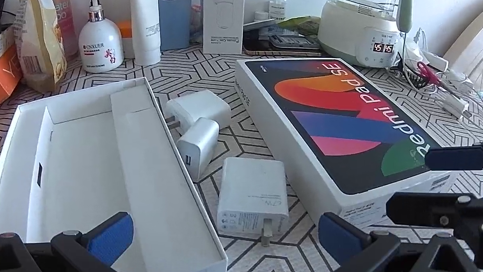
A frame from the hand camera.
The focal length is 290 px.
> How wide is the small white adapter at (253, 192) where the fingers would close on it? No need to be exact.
About 0.05 m across.
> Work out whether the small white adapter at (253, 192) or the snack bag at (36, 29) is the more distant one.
The snack bag sits farther back.
